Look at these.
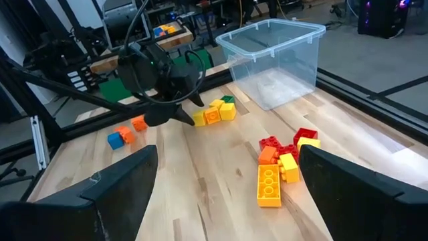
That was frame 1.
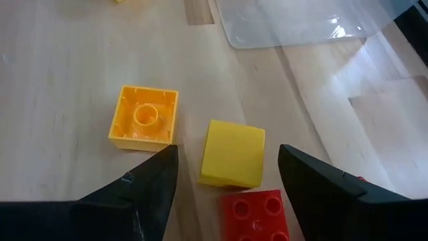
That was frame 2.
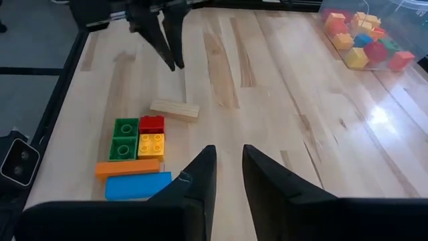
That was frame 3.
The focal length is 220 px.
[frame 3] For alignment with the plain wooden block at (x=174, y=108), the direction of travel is left.
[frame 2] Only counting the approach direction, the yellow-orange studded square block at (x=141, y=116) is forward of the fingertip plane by 1.7 centimeters.
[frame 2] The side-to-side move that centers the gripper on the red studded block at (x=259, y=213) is 1.2 centimeters to the right.
